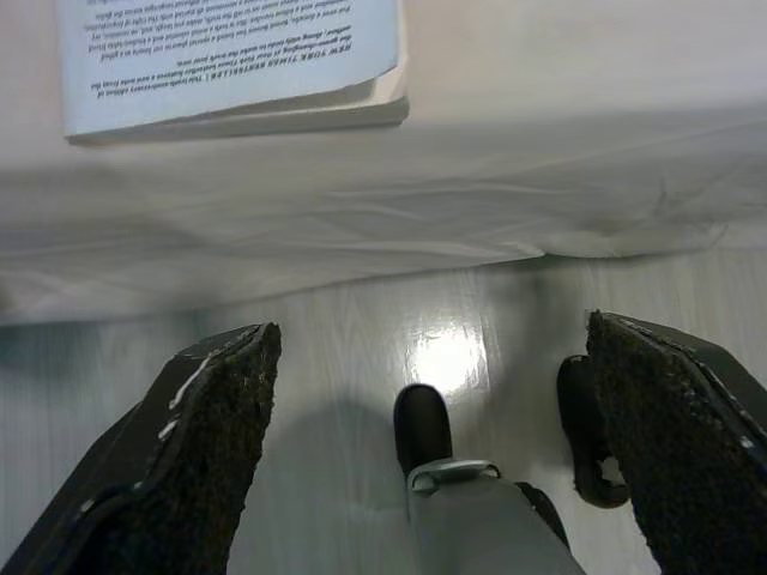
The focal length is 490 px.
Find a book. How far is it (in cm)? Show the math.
Pixel: (229, 60)
Endpoints: (61, 73), (406, 54)
Apparent size = √((406 - 61)² + (73 - 54)²) = 346 px
Actual size ≈ 14.4 cm
Depth = focal length · actual size / apparent size = 490 · 14.4 / 346 = 20.4 cm
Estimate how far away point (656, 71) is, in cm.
22.3
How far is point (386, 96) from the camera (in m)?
0.202
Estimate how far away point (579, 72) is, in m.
0.219
